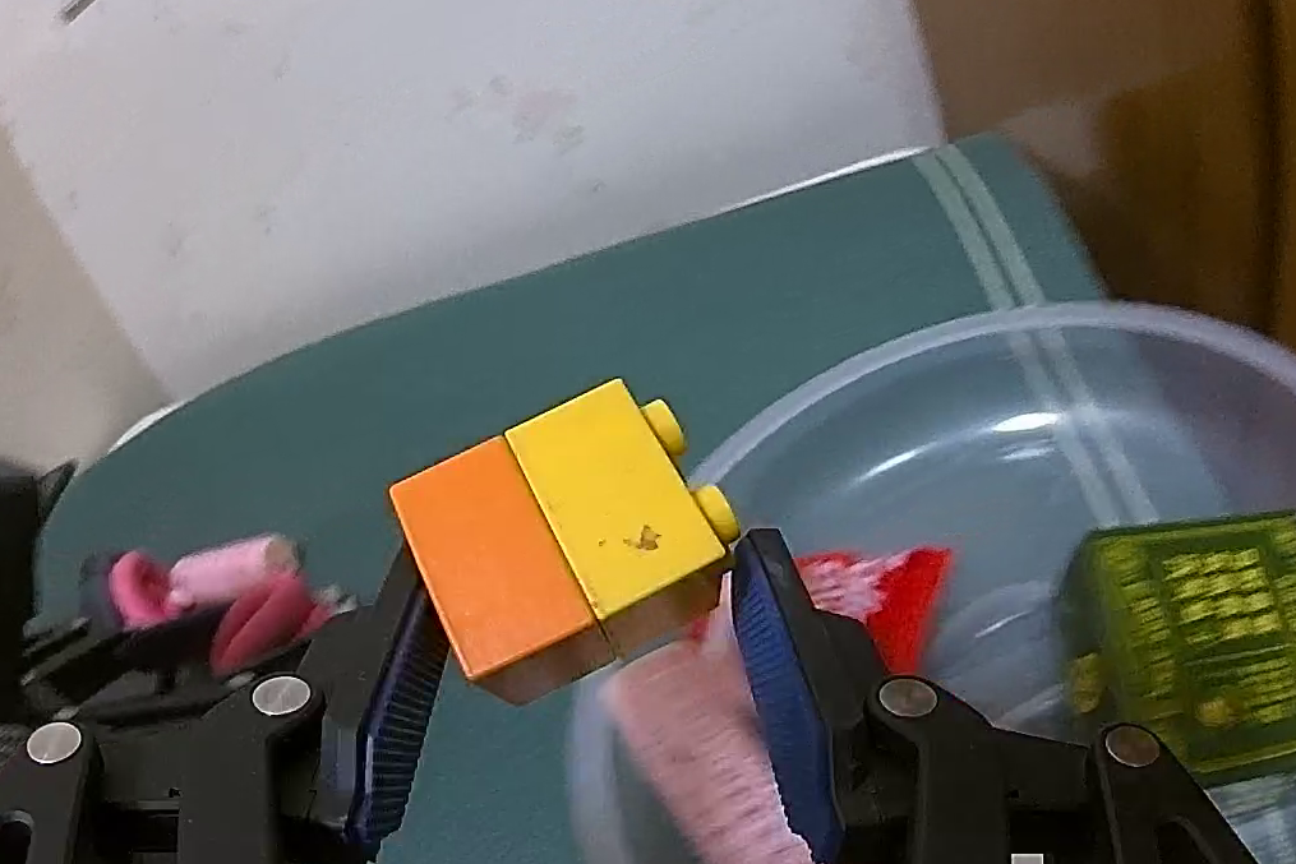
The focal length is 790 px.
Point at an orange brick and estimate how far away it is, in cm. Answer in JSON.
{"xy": [498, 578], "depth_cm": 9.9}
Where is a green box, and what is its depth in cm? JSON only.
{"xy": [1208, 636], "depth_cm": 11.3}
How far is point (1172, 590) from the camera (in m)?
0.12
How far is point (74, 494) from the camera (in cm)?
51.8
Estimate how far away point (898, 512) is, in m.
0.23
